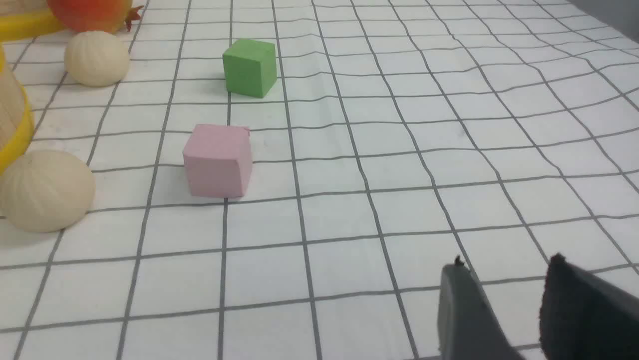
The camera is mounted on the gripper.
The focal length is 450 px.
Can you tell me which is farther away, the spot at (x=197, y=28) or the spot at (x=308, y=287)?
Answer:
The spot at (x=197, y=28)
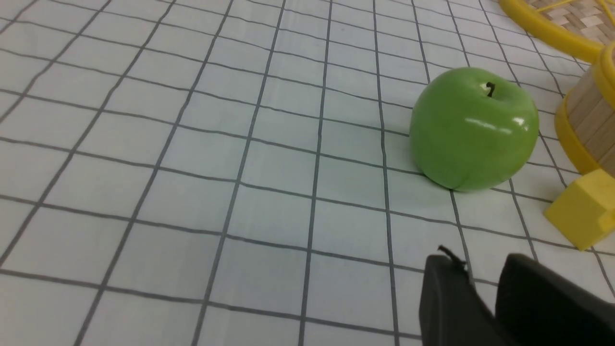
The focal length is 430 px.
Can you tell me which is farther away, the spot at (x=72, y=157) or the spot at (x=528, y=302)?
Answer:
The spot at (x=72, y=157)
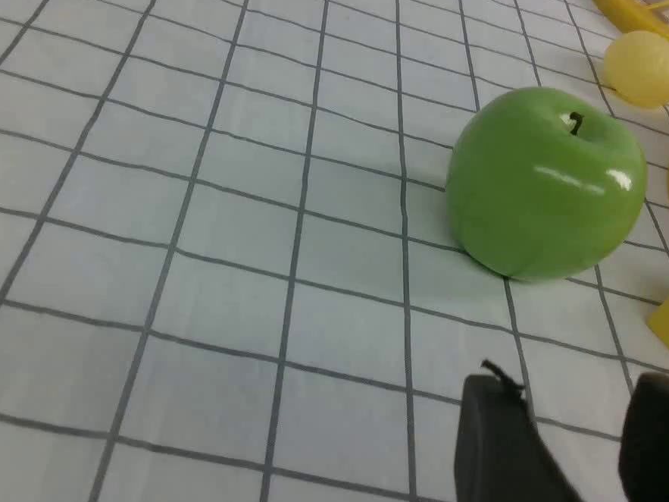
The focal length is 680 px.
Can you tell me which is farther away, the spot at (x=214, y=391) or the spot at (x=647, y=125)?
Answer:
The spot at (x=647, y=125)
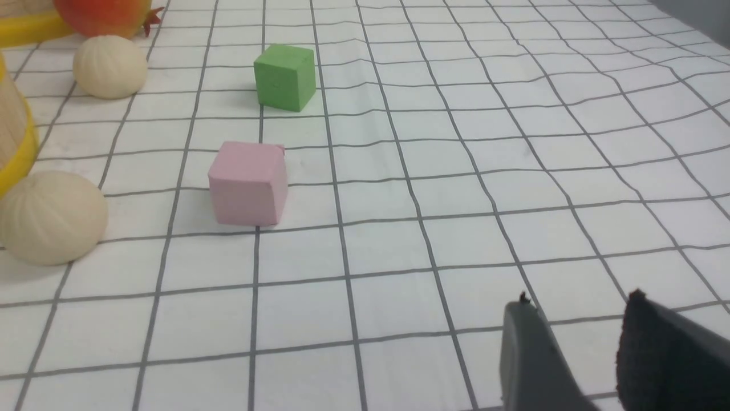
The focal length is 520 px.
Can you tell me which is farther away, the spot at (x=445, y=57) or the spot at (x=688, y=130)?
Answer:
The spot at (x=445, y=57)
